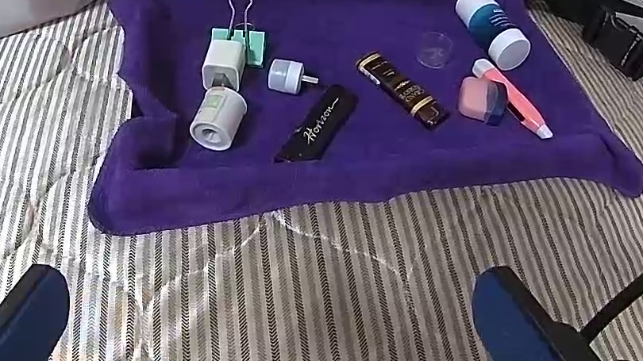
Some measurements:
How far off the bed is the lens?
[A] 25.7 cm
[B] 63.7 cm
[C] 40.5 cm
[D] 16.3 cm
A

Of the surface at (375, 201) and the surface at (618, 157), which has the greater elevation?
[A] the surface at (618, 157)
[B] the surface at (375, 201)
A

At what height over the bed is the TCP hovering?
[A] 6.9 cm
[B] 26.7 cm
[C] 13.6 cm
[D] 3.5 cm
C

